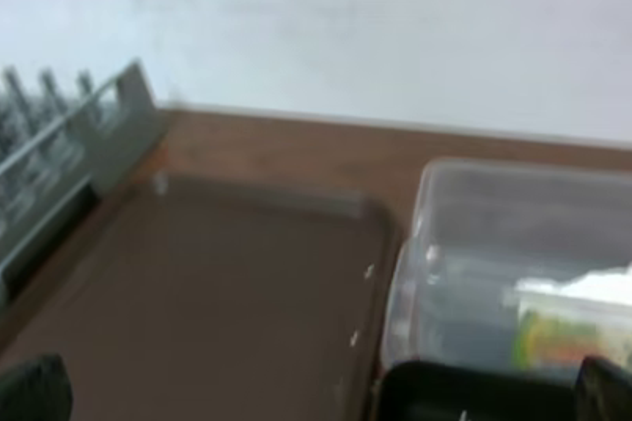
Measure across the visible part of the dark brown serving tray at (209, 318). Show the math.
Physical span ≈ 28.4 cm
Edges: (26, 326), (373, 363)
Span in the image = sqrt((373 - 26)^2 + (363 - 326)^2) = 349 px
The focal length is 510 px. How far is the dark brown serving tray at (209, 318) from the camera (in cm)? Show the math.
Distance from the camera = focal length * physical span / span in the image = 510 * 28.4 / 349 = 41.5 cm
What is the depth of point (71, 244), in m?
0.490
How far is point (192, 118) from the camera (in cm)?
68.7
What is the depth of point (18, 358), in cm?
39.4
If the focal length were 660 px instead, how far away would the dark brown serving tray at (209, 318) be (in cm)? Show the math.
Distance from the camera = focal length * physical span / span in the image = 660 * 28.4 / 349 = 53.7 cm
